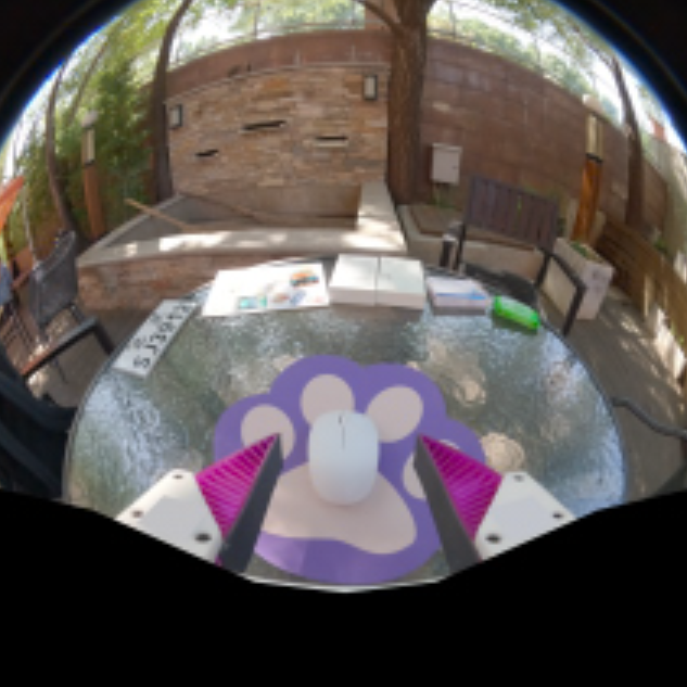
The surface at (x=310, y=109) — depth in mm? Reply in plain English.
From where the picture was taken, the surface at (x=310, y=109) is about 2149 mm away.
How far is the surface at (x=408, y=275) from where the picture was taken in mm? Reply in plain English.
The distance from the camera to the surface at (x=408, y=275) is 466 mm.
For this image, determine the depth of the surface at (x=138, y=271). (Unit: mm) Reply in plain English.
Seen from the camera, the surface at (x=138, y=271) lies at a depth of 1443 mm.
